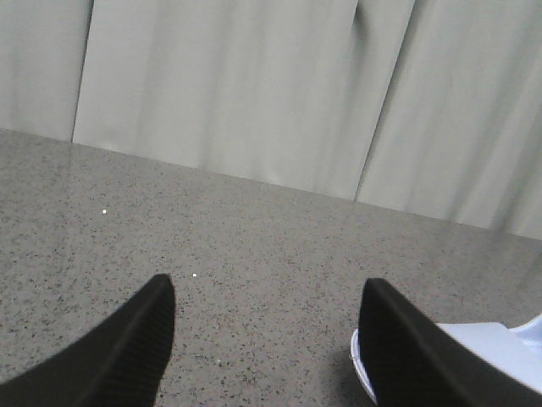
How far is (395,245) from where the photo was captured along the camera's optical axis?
556 mm

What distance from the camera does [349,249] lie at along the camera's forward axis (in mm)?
507

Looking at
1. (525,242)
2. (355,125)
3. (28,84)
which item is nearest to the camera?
(28,84)

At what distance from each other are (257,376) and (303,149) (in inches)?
16.34

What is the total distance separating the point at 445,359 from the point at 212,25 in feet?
1.851

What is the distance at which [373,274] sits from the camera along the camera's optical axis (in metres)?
0.463

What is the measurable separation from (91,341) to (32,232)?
34.0 cm

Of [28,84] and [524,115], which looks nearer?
[28,84]

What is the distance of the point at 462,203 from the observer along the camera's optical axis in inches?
28.54

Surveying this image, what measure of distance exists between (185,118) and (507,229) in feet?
1.964

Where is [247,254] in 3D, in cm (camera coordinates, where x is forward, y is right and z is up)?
(43.0, -2.5, -7.0)

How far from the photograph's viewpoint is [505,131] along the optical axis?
0.677m

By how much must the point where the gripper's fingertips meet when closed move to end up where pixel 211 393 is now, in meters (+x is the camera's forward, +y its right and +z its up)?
(0.144, -0.037, -0.094)

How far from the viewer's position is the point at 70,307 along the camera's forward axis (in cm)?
29.7

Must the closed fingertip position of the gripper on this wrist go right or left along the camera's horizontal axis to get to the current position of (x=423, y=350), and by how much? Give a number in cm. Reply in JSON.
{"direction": "right", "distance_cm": 2.9}

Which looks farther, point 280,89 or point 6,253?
point 280,89

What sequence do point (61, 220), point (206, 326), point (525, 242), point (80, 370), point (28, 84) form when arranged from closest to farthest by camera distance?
point (80, 370) → point (206, 326) → point (61, 220) → point (28, 84) → point (525, 242)

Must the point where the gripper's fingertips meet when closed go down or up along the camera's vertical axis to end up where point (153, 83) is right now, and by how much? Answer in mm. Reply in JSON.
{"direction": "up", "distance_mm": 175}

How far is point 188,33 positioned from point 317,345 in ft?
1.408

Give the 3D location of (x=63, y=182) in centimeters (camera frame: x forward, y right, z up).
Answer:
(47.3, -23.4, 0.4)

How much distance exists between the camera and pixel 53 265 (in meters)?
0.335

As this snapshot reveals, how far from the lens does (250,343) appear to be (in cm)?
30.9

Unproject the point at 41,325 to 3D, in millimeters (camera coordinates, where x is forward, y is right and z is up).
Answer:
(276, -151, -90)

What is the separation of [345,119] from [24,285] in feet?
1.592

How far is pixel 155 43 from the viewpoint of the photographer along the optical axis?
55.6 cm

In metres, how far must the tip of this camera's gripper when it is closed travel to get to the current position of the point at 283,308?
0.255

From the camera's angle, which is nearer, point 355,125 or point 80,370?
point 80,370
